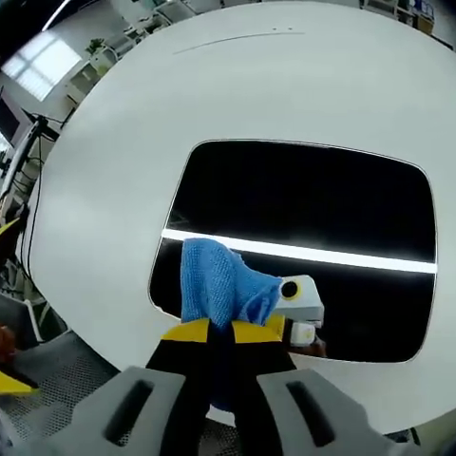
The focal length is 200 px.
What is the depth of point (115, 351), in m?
0.16
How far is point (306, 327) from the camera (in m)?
0.10
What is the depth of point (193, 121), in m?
0.21
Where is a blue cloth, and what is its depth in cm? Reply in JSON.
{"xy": [222, 292], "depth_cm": 10.6}
